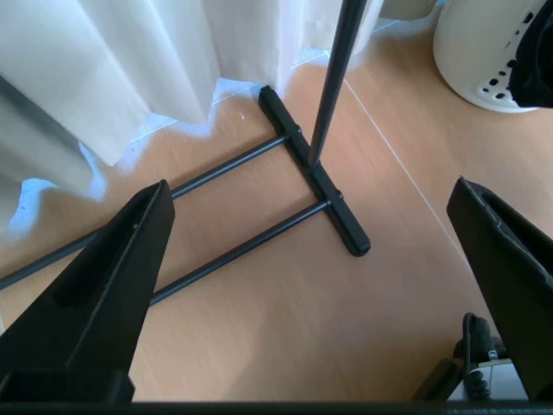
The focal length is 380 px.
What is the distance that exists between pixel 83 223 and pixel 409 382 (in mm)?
692

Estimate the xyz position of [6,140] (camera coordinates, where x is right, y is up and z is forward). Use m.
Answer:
(-0.369, 0.092, 0.520)

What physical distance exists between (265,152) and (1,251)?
0.55 m

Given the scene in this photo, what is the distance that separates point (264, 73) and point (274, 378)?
1.916 ft

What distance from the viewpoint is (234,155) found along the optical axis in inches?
31.44

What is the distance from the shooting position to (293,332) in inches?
27.44

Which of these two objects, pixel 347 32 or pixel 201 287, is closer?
pixel 347 32

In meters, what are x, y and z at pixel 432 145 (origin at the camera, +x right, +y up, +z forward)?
(0.335, 0.133, 0.798)

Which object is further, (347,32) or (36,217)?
(36,217)

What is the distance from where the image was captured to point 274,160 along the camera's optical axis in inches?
31.08

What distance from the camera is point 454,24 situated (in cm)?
72.8

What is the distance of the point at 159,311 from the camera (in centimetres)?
70.7

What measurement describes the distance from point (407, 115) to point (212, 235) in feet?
1.61

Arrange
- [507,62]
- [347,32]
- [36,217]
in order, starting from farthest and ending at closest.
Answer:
[36,217] → [507,62] → [347,32]

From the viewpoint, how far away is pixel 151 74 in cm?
62.0

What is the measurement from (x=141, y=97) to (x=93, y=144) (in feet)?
0.43

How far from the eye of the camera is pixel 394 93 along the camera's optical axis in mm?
833

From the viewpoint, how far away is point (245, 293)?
71.7 cm

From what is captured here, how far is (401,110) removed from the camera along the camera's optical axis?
82.2 cm

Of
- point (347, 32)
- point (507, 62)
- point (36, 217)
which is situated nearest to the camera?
point (347, 32)

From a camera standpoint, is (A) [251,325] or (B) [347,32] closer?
(B) [347,32]

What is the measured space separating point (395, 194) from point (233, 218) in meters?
0.34

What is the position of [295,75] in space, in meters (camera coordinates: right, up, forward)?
(0.043, 0.298, 0.847)
